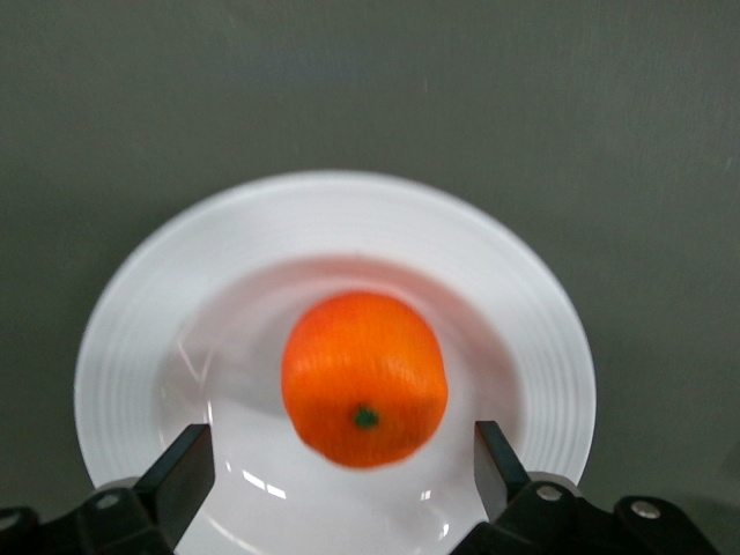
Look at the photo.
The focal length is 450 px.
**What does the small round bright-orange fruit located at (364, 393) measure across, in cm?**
6.3 cm

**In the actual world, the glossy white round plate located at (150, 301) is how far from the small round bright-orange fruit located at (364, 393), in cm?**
9.2 cm

